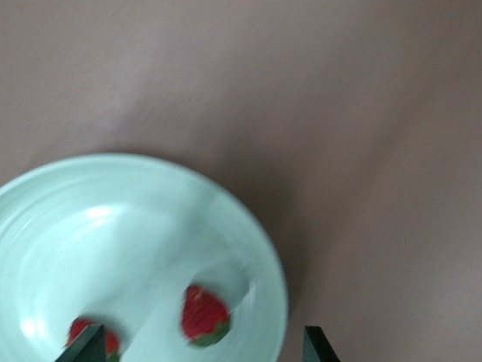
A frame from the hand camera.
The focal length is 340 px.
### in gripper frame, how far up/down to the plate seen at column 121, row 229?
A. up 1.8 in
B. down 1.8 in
A

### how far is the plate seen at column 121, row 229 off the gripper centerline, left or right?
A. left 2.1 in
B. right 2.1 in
A

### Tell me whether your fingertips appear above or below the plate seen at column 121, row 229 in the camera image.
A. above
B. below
B

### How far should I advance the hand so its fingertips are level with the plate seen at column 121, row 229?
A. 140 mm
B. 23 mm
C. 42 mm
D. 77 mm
C

